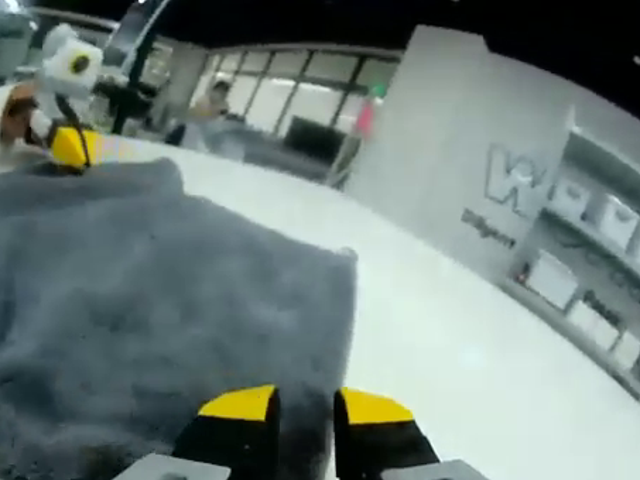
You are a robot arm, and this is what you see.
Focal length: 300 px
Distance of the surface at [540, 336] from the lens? around 48 cm
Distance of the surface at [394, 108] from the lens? around 263 cm
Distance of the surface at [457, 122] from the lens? around 235 cm
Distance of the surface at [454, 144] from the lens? around 238 cm
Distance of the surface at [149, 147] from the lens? around 55 cm
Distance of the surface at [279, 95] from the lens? around 452 cm
